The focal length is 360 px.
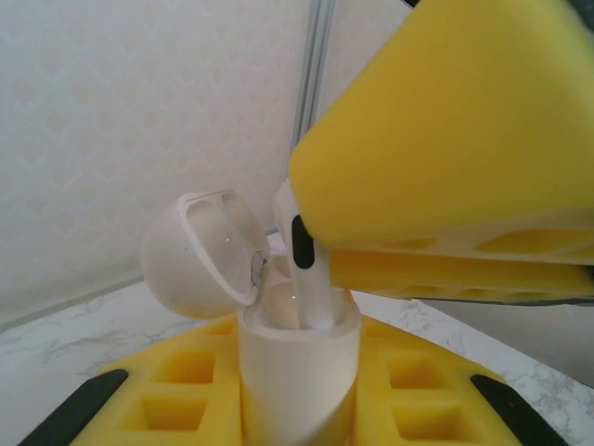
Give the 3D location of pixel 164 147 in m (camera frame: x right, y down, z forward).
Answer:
(-0.214, -0.123, 0.592)

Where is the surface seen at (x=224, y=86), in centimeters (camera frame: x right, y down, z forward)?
(-12.6, -23.9, 63.7)

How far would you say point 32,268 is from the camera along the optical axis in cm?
50.4

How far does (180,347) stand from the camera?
0.224 ft

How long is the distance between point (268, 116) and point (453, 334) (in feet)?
1.78

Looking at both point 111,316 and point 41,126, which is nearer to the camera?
point 41,126

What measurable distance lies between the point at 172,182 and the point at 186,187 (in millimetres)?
32

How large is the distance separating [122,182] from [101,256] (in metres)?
0.13

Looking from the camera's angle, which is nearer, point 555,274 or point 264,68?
point 555,274

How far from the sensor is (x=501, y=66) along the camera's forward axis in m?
0.04

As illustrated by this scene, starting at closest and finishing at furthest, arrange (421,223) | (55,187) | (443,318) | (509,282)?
(421,223) → (509,282) → (55,187) → (443,318)

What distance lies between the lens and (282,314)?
0.06 meters

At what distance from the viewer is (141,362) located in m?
0.06

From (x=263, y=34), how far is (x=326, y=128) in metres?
0.70

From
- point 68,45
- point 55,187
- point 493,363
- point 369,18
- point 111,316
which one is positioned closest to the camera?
point 68,45

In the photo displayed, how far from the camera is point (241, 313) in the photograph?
0.06 metres

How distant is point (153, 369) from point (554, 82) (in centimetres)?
6.8

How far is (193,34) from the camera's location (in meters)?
0.55

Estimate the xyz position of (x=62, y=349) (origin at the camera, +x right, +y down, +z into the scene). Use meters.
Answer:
(-0.297, 0.162, 0.456)

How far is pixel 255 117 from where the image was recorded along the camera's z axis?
2.389 ft

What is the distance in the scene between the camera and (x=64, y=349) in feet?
1.50

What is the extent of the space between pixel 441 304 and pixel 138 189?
1.995 ft

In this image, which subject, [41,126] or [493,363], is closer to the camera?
[41,126]
